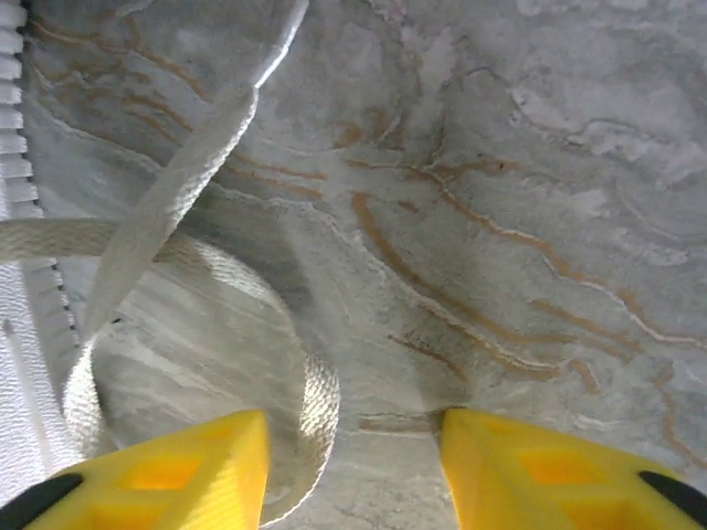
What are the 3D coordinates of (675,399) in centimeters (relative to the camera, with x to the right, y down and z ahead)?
(6.2, 2.6, 8.3)

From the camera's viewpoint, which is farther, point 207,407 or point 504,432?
point 207,407

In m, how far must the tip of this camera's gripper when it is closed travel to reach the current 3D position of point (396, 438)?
0.009

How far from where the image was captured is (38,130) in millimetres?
89

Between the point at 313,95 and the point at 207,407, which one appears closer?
the point at 313,95

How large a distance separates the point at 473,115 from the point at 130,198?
71 mm

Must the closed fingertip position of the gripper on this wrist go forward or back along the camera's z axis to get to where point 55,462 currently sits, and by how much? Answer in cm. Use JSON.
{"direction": "forward", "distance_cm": 2.2}

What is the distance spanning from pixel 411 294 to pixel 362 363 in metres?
0.019

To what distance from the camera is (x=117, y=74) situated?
0.274 ft

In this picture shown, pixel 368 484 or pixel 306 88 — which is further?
pixel 368 484

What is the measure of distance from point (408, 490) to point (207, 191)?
0.262ft

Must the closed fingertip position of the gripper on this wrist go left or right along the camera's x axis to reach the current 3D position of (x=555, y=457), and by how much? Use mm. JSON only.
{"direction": "right", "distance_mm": 32}

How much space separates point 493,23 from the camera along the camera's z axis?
71mm

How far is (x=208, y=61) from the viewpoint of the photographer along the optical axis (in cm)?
8.0

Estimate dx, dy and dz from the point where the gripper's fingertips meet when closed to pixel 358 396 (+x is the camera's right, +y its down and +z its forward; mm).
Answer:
(0, -7, 1)

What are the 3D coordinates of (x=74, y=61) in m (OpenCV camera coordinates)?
(-0.055, -0.040, 0.084)

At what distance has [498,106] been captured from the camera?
74mm

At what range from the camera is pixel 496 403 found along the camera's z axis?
0.293 feet

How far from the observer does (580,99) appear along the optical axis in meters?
0.072

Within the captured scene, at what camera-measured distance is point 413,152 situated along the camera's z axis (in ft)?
0.258

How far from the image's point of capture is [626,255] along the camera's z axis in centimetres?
7.7

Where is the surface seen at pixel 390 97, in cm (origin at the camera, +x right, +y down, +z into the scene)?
(0.6, -3.0, 7.7)

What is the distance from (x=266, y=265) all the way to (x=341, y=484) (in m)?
0.055

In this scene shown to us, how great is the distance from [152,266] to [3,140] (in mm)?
38

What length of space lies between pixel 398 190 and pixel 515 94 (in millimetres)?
26
